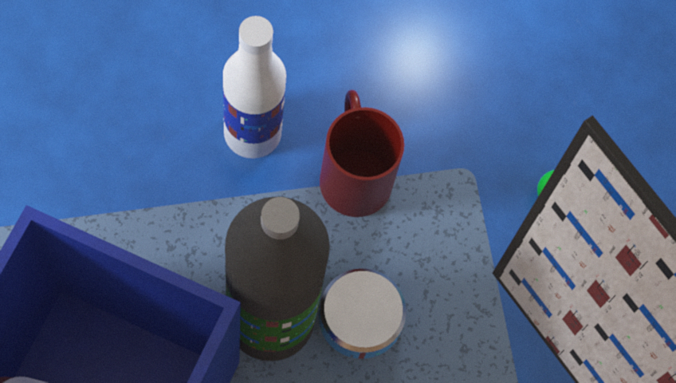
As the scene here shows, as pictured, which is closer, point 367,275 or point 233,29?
point 367,275

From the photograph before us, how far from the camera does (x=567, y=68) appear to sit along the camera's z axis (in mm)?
1491

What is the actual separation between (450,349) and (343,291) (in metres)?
0.124

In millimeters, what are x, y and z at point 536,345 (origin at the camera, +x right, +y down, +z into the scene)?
(199, 155, 1381)

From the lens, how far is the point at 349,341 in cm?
133.3

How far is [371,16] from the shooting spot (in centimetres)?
149.6

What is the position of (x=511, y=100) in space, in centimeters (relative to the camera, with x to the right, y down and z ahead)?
(18.6, -9.8, 147.4)

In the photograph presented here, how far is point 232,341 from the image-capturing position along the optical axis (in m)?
1.217

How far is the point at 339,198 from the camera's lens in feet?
4.517

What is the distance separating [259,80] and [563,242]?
33.7 cm

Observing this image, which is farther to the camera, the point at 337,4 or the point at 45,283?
the point at 337,4

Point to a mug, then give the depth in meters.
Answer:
(363, 155), 1.434 meters

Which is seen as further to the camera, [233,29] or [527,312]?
[233,29]

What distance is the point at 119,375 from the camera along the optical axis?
1338 millimetres

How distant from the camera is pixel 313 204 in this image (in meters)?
1.416

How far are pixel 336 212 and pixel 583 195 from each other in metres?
0.429

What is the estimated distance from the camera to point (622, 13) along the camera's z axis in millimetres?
1519

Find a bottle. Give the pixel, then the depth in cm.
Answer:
[276, 274], 112.2 cm

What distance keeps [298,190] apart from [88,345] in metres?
0.264
